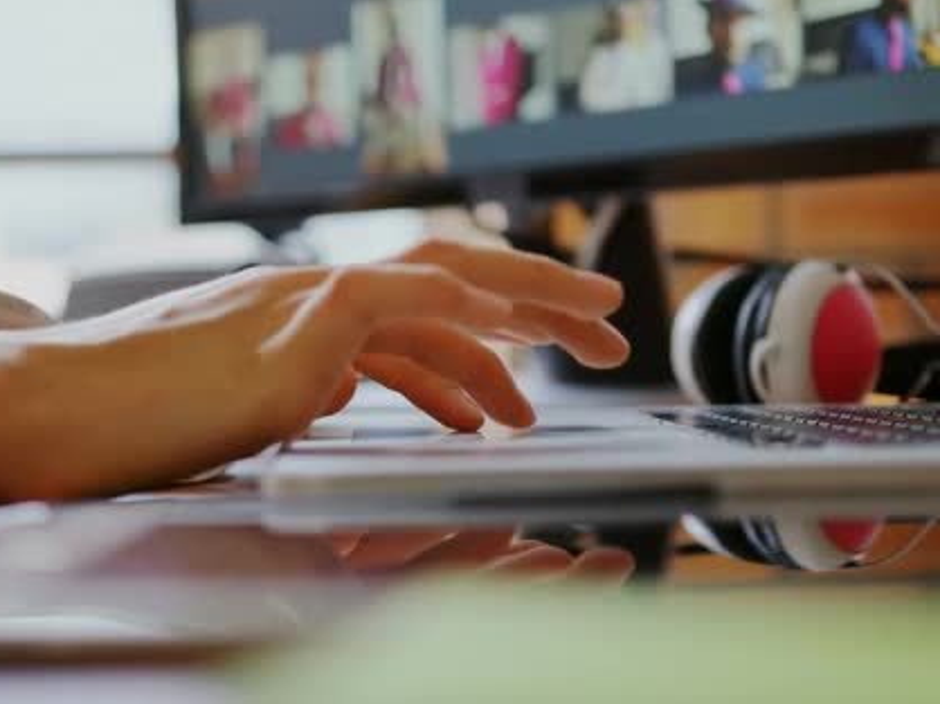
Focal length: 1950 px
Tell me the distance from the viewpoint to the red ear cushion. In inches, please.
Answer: 36.0
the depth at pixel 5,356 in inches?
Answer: 27.6
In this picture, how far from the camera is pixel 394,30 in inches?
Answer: 46.3
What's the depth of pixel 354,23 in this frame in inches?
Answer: 47.1
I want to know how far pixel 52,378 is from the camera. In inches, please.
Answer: 27.3
